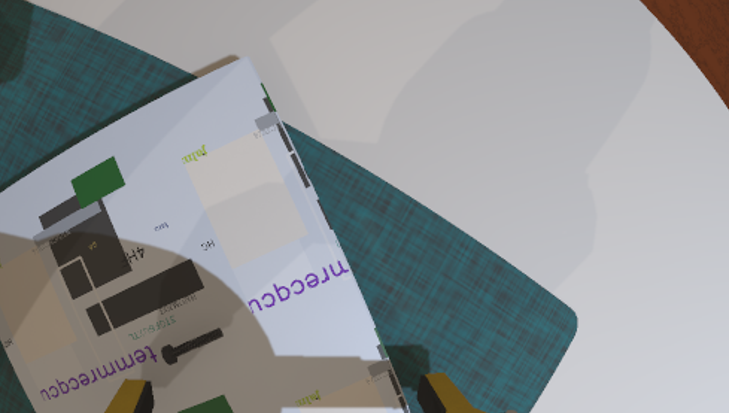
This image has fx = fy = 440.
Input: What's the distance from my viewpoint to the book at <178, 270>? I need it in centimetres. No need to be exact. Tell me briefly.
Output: 15cm, roughly.
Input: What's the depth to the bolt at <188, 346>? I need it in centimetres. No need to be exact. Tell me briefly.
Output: The camera is 14cm from the bolt at <188, 346>.
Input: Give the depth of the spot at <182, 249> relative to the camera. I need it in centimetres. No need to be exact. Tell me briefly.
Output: About 15cm.
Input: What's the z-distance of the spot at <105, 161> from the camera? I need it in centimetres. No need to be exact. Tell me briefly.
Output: That's 15cm.
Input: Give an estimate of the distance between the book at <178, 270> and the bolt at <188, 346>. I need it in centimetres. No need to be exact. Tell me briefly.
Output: I get 3cm.
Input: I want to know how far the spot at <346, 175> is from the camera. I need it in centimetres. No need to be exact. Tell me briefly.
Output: Maybe 17cm.
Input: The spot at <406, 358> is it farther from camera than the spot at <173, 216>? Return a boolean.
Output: true
